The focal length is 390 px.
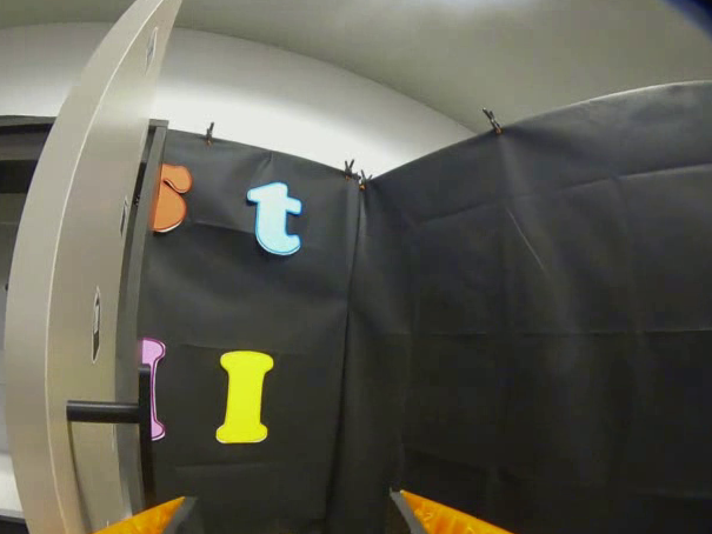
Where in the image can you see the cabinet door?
[77,286]

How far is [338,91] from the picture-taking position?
1728mm

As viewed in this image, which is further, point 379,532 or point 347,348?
point 347,348

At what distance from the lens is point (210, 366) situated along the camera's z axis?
99.0 centimetres

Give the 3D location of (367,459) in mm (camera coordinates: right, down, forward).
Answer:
(58, 679, 1044)

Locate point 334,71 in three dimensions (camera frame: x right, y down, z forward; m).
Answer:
(-0.059, -1.221, 1.804)

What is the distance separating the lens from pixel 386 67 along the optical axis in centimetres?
192.8

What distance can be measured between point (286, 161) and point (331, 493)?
136.6 centimetres

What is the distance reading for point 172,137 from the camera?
1.050m

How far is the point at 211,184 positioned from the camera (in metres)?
1.105

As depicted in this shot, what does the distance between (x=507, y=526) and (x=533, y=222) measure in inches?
31.99

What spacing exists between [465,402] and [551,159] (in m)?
0.729

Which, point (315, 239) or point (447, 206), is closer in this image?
point (447, 206)

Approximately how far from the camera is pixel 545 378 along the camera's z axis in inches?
28.65

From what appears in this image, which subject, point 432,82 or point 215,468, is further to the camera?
point 432,82

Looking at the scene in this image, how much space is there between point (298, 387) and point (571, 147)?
112.6 cm

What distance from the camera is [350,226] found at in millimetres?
1388

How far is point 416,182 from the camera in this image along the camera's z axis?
47.77 inches
